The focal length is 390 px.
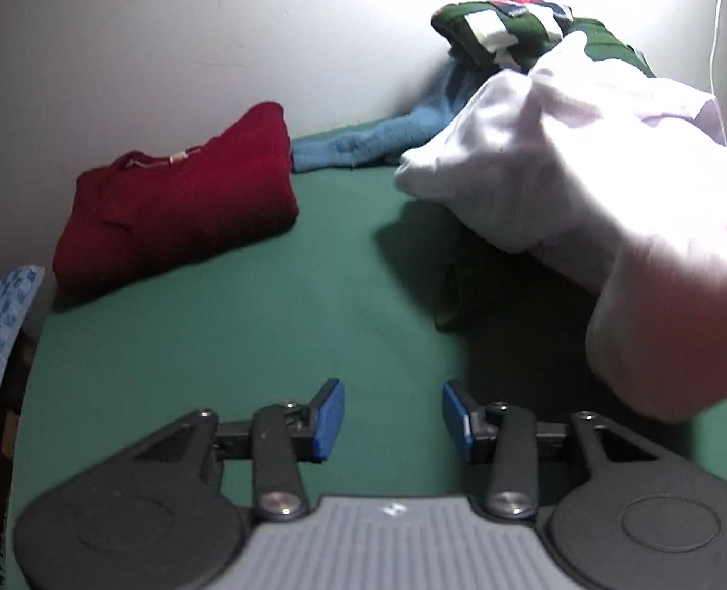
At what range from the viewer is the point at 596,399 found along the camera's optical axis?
0.727 feet

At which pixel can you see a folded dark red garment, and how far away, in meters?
(175, 201), 0.336 meters

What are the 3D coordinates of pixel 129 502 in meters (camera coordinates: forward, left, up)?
(0.054, 0.043, -0.037)

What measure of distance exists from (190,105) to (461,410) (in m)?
0.503

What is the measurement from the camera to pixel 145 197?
1.149 ft

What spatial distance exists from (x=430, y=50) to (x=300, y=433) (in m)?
0.518

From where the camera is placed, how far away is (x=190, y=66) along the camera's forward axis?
1.304 feet

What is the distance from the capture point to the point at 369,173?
41.8 cm

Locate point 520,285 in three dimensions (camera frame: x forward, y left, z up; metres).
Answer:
(0.286, -0.120, 0.008)

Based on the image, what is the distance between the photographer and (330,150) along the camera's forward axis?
443mm

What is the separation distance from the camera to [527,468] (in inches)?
2.71

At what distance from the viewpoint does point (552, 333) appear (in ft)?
0.854

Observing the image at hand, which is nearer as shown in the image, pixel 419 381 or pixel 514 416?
pixel 514 416

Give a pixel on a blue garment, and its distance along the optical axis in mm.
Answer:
[365, 143], 419 mm

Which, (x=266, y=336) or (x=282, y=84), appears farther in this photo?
(x=282, y=84)

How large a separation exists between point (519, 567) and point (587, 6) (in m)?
0.678

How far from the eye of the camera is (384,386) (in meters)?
0.254

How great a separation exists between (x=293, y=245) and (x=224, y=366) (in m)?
0.132
